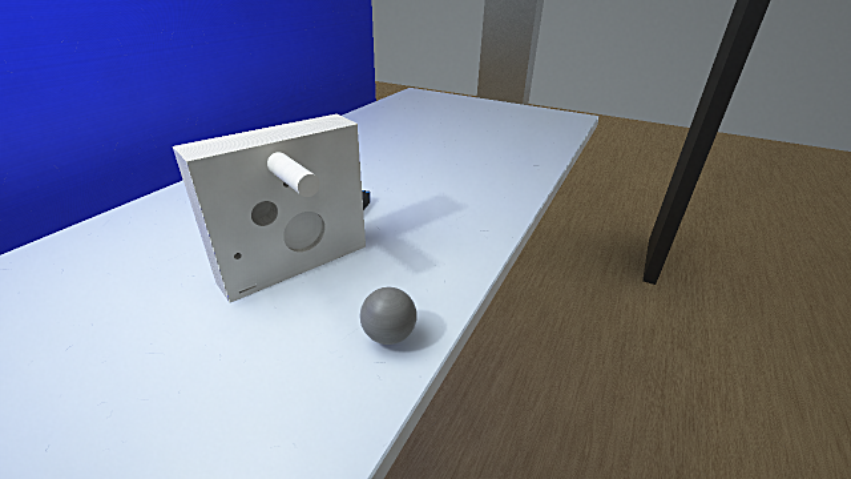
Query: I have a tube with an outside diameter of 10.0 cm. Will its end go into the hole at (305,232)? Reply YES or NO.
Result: NO
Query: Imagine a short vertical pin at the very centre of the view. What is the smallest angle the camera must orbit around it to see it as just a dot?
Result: approx. 57 deg
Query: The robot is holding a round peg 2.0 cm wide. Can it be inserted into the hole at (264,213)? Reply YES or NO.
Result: YES
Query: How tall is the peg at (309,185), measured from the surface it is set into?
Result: approx. 6.9 cm
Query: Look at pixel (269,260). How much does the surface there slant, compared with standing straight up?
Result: approx. 0 deg
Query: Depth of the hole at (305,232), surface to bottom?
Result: approx. 0.8 cm
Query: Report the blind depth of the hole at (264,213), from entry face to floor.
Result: approx. 2.0 cm
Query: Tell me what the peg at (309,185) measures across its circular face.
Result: approx. 2.3 cm
